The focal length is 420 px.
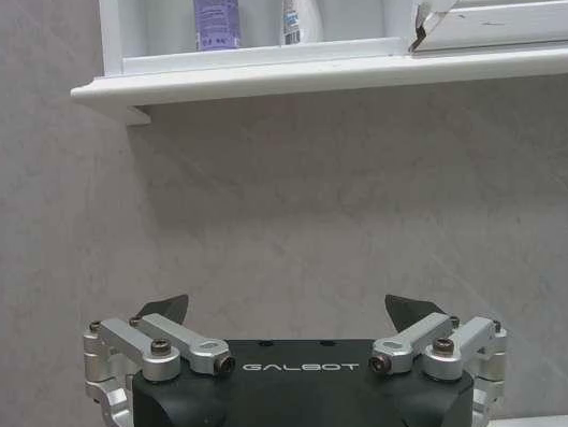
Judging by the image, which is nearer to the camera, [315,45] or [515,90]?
[315,45]

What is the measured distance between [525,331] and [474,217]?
14.5cm

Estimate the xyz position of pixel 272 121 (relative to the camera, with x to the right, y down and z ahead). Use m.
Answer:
(-0.014, -0.106, 0.481)

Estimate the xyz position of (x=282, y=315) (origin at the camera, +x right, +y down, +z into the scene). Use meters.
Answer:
(-0.002, 0.118, 0.492)

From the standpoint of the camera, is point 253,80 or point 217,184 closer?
point 253,80

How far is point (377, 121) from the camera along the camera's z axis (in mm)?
484

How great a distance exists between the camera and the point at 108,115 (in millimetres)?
419

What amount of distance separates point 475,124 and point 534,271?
0.18m

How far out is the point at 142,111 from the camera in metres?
0.44

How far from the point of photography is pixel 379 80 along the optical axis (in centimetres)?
37.5

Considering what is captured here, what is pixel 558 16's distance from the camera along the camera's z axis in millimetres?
365

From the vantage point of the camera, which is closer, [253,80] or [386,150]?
[253,80]

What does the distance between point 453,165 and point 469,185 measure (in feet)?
0.10

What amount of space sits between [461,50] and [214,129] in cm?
26.4

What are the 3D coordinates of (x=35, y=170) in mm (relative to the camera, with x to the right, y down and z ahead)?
(-292, -51, 481)

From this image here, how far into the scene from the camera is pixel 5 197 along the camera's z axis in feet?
1.58

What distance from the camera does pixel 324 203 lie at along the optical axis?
48.7cm

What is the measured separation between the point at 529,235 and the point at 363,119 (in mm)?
232

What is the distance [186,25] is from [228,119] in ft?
0.38

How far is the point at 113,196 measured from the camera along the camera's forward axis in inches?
19.01

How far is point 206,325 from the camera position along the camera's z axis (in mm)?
491
